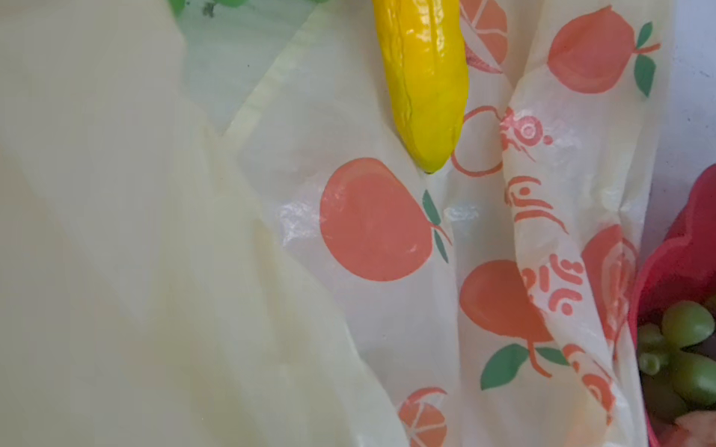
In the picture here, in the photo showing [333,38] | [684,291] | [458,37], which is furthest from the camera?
[684,291]

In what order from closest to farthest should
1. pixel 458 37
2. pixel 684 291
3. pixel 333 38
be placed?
pixel 458 37
pixel 333 38
pixel 684 291

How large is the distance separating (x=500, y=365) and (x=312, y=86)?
12.3 cm

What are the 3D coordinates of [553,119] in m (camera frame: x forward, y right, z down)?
(0.218, 0.083, -0.043)

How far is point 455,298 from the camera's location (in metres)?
0.197

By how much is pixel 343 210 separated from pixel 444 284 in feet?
0.153

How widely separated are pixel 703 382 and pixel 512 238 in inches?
3.69

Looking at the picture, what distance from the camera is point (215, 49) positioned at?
0.614 ft

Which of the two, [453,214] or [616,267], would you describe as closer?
[616,267]

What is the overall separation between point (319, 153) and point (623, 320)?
123 mm

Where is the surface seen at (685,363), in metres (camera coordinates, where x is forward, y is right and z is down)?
(0.219, 0.137, 0.054)

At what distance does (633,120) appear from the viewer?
22.0 centimetres

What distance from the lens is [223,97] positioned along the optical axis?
0.185 meters

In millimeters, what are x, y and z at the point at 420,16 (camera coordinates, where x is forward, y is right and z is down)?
(176, 21, -69)

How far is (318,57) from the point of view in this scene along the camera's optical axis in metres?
0.208

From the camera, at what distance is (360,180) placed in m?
0.193

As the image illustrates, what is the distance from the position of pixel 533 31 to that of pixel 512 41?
0.040ft

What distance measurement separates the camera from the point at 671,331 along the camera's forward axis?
22.5 cm

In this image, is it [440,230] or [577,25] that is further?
[577,25]

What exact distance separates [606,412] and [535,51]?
14.6 centimetres

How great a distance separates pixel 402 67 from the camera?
0.184 m

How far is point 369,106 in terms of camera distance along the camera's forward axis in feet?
0.687

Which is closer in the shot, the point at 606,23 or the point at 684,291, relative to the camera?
the point at 606,23
